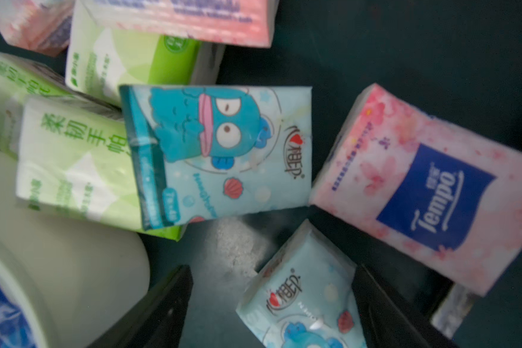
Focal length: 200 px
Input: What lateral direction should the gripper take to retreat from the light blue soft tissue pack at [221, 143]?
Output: Right.
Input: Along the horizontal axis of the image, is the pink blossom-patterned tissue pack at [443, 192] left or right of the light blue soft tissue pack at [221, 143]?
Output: Right.
